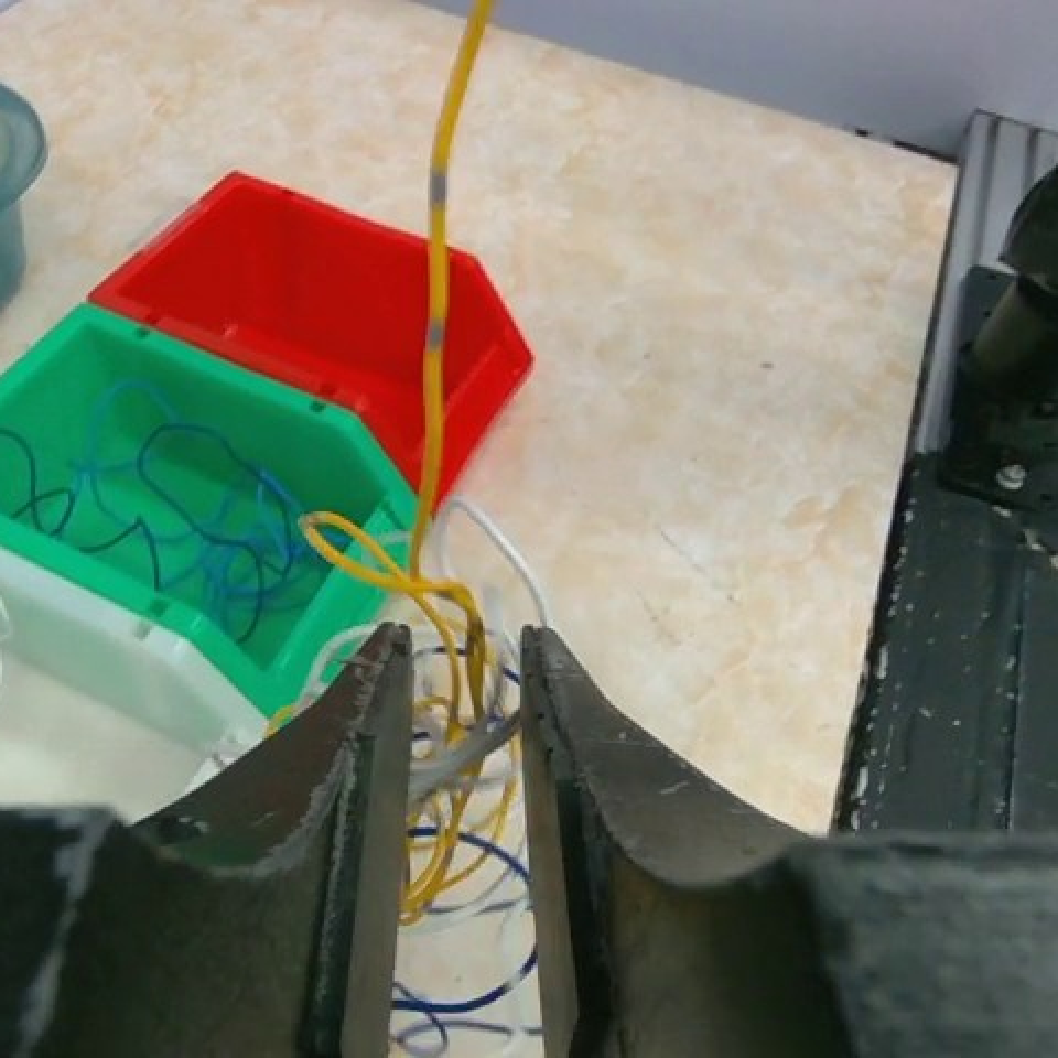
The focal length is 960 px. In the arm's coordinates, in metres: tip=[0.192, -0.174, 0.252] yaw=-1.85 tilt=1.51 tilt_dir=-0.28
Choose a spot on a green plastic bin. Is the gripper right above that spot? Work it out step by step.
Green plastic bin: pixel (296, 435)
Spot straight below the gripper: (455, 984)
Error right in the picture ≈ -0.071 m
Error up in the picture ≈ 0.202 m
Picture right, in the arm's axes = (cos(yaw), sin(yaw)) = (cos(-1.85), sin(-1.85)) = (-0.276, -0.961)
Picture up, in the arm's axes = (-sin(yaw), cos(yaw)) = (0.961, -0.276)
Move = error right × picture right + error up × picture up = -0.071 × (-0.276, -0.961) + 0.202 × (0.961, -0.276) = (0.214, 0.012) m
Goal = tip + move = (0.192, -0.174) + (0.214, 0.012) = (0.406, -0.162) m
Length of the move = √(0.214² + 0.012²) = 0.214 m
Lined up (within 0.02 m)? 0.214 ≥ 0.02, so no
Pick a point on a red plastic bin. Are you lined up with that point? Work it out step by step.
Red plastic bin: pixel (276, 281)
Spot straight below the gripper: (455, 984)
Error right in the picture ≈ -0.102 m
Error up in the picture ≈ 0.343 m
Picture right, in the arm's axes = (cos(yaw), sin(yaw)) = (cos(-1.85), sin(-1.85)) = (-0.276, -0.961)
Picture up, in the arm's axes = (-sin(yaw), cos(yaw)) = (0.961, -0.276)
Move = error right × picture right + error up × picture up = -0.102 × (-0.276, -0.961) + 0.343 × (0.961, -0.276) = (0.358, 0.003) m
Goal = tip + move = (0.192, -0.174) + (0.358, 0.003) = (0.550, -0.171) m
Length of the move = √(0.358² + 0.003²) = 0.358 m
Lined up (within 0.02 m)? 0.358 ≥ 0.02, so no
